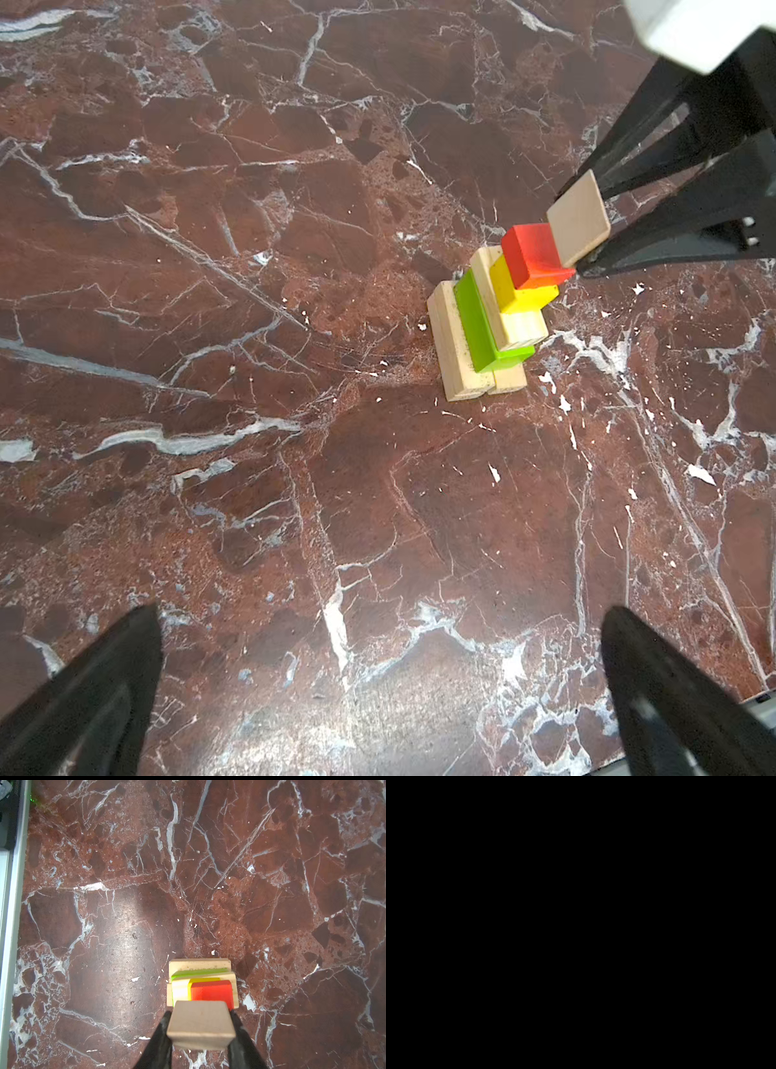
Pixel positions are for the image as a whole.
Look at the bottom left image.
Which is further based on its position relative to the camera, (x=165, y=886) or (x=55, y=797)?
(x=55, y=797)

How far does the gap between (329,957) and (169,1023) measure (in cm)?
23.6

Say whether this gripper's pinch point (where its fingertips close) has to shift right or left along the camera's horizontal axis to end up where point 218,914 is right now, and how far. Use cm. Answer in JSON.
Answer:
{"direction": "right", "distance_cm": 3.4}

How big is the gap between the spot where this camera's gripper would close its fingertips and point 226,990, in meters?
0.032

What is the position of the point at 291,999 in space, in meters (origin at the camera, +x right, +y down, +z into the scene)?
(0.131, 0.094, 0.211)

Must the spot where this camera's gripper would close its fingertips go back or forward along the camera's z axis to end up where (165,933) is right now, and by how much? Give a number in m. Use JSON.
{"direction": "forward", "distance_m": 0.139}

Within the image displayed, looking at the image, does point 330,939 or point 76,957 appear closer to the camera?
point 330,939

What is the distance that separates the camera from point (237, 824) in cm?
24.0

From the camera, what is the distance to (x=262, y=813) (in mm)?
239

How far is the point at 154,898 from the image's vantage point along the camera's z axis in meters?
0.239

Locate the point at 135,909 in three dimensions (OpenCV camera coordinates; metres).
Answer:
(-0.084, -0.021, 0.240)

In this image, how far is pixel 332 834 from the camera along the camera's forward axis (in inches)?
8.95

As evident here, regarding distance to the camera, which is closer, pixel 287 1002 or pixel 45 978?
pixel 287 1002

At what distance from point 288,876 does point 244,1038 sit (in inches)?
8.79

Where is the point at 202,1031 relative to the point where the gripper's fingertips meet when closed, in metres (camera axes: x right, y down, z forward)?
(0.003, -0.006, -0.022)

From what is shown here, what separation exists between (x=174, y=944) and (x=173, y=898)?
6.2cm

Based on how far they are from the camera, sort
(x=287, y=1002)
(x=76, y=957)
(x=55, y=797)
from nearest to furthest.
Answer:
(x=287, y=1002)
(x=76, y=957)
(x=55, y=797)

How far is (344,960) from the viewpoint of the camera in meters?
0.210

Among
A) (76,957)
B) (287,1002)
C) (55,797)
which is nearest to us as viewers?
(287,1002)

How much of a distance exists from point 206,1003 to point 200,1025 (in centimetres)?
1.6

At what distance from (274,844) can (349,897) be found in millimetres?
123

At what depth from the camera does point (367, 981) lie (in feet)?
0.675

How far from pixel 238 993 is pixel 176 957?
9.6 centimetres

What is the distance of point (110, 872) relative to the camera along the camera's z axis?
0.249 metres

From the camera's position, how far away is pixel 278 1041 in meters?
0.208

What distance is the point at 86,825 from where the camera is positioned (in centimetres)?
25.9

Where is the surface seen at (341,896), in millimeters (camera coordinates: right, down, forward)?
(204, -36, 218)
